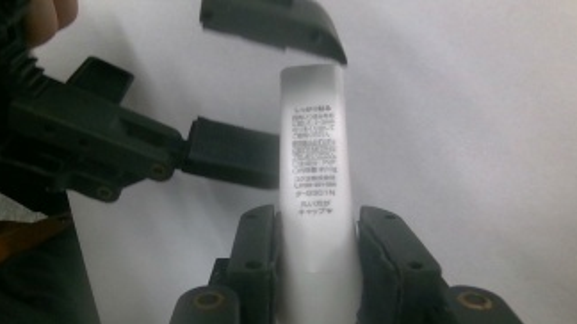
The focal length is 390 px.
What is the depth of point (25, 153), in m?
0.121
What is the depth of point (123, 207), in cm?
18.7
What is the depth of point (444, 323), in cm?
6.4
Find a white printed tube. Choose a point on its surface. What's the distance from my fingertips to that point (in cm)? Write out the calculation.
Where the fingertips would meet: pixel (313, 235), depth ≈ 11.2 cm
White printed tube: pixel (321, 275), depth ≈ 8.2 cm
Ahead = object depth - fingertip depth = 8.2 - 11.2 = -3.0 cm
Right of the fingertips ≈ -0.1 cm
Down from the fingertips ≈ 0.7 cm
Total distance = sqrt(ahead^2 + right^2 + down^2) = sqrt((-3.0)^2 + (-0.1)^2 + 0.7^2) = 3.1 cm
